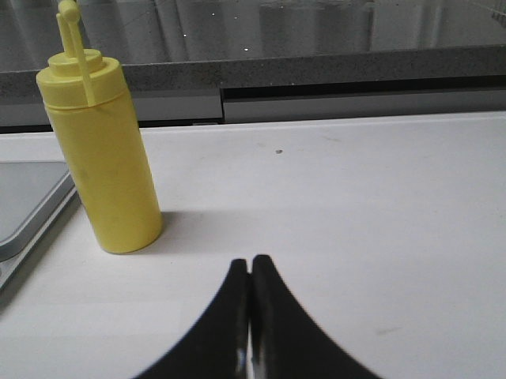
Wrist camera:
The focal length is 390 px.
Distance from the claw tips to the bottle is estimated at 21.7 centimetres.
